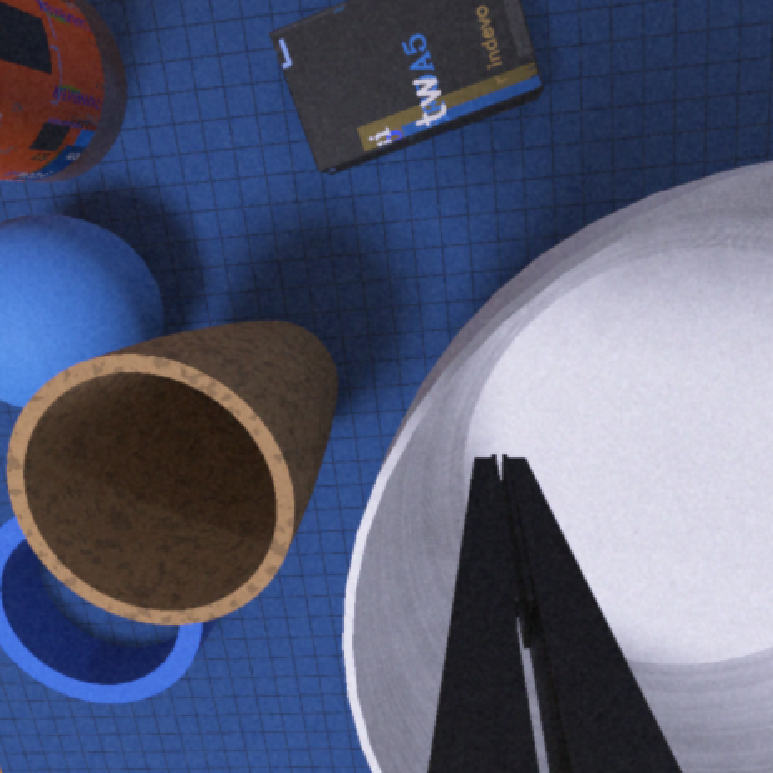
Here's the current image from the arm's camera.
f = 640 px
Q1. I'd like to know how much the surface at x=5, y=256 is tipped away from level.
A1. approx. 41°

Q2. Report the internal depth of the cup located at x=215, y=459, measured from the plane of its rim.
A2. approx. 0.099 m

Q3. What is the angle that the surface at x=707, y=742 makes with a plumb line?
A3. approx. 23°

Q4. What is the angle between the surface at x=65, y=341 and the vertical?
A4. approx. 54°

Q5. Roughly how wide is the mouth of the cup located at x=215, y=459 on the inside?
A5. approx. 0.063 m

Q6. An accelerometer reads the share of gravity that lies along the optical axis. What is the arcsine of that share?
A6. approx. 72°

